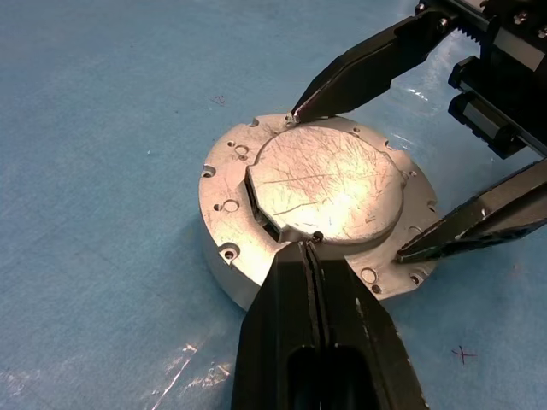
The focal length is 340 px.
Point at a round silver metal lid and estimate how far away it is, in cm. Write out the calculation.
Pixel: (279, 183)
Endpoints: (202, 215), (435, 199)
Apparent size = sqrt((435 - 202)^2 + (215 - 199)^2) = 234 px
Physical size: about 8.4 cm
Depth = focal length * physical size / apparent size = 340 * 8.4 / 234 = 12.2 cm
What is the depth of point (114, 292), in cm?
12.4
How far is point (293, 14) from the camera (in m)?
0.30
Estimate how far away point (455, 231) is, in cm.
10.6
